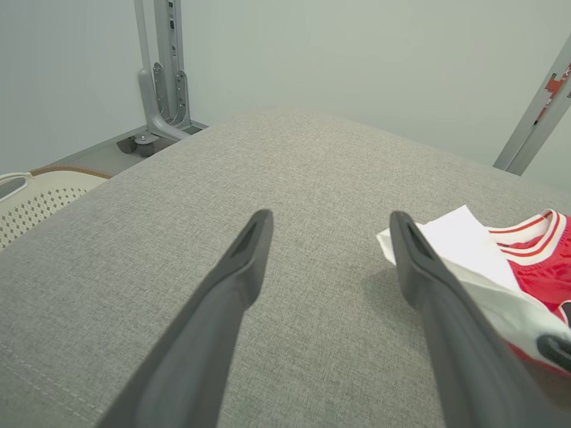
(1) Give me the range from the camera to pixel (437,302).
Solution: I'd estimate 67 millimeters.
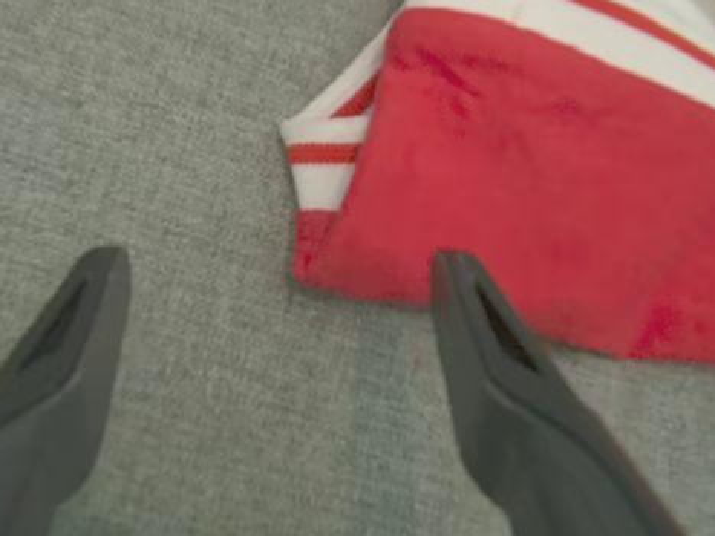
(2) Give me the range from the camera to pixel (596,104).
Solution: I'd estimate 138 millimeters.
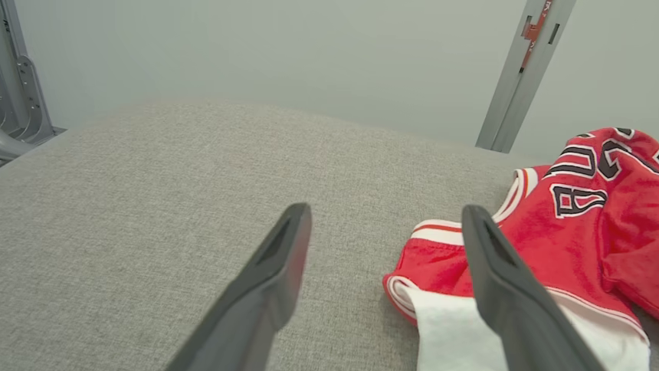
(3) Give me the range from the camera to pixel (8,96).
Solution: I'd estimate 865 millimeters.
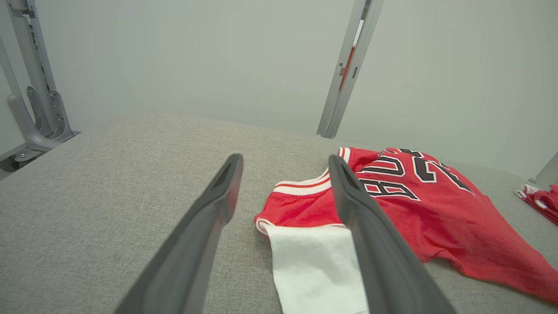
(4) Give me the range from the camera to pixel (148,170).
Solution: I'd estimate 284 millimeters.
